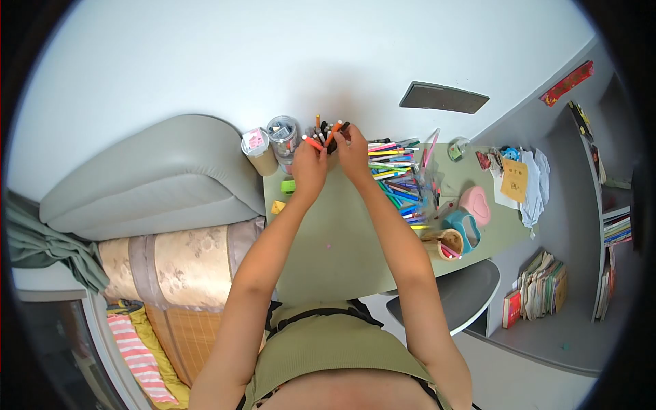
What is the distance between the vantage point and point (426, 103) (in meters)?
0.415

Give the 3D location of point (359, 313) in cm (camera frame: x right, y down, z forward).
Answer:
(7.7, 24.9, 44.2)

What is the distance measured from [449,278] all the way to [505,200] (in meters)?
0.415

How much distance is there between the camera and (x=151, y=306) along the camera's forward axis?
2.431 ft

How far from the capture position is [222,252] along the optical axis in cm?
73.3

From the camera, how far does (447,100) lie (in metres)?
0.404

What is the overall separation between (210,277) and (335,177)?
24.46 inches

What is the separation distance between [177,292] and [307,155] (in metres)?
0.838

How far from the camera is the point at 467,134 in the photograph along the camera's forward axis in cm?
59.2

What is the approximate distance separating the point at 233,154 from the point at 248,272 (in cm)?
25.4

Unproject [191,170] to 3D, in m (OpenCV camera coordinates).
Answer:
(-0.262, -0.071, 0.340)

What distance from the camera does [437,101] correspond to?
41.1 cm

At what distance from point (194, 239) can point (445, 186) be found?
97.7 cm

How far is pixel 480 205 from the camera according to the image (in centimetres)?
55.2

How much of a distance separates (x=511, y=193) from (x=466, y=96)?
0.548m

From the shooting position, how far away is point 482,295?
1.713ft

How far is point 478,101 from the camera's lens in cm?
39.8

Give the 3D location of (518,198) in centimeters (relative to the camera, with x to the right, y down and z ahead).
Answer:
(81.5, -3.8, 60.8)
